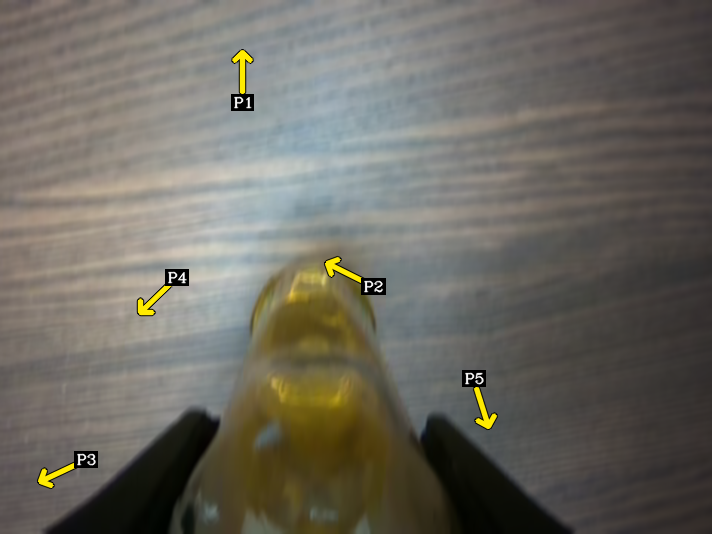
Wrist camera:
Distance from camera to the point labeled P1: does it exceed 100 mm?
Yes.

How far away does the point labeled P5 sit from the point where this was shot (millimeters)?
Around 216 mm.

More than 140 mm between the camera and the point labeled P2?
Yes.

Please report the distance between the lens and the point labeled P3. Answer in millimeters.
It's about 201 mm away.

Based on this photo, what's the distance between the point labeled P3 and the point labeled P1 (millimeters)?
My estimate is 207 mm.

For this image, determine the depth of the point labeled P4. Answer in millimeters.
I'd say 201 mm.

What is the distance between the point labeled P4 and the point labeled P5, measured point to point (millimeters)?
Around 160 mm.

